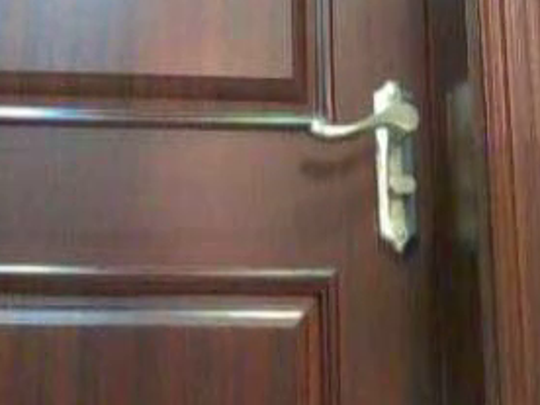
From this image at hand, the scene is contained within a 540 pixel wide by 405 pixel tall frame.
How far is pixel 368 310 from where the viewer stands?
0.704 m

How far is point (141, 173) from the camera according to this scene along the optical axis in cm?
69.8

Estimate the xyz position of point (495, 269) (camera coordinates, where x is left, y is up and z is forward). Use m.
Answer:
(-0.213, -0.049, 0.618)

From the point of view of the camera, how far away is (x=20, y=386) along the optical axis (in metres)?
0.639

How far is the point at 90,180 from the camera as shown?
0.689 metres

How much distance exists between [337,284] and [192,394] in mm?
183

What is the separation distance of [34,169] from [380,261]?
393mm

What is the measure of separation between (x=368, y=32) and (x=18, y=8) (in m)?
0.407

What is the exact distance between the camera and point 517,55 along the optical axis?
2.144 ft

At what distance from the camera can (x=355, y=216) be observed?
0.722 meters

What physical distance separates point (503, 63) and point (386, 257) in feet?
0.622

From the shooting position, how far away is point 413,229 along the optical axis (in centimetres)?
71.9

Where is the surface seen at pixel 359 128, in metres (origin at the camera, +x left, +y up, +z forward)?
(-0.094, 0.058, 0.693)

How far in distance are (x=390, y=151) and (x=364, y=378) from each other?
0.627 feet

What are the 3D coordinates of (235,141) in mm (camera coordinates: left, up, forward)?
(40, 50, 719)

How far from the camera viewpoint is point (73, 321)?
2.161ft

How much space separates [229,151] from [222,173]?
0.069ft

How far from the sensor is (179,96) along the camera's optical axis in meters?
0.721
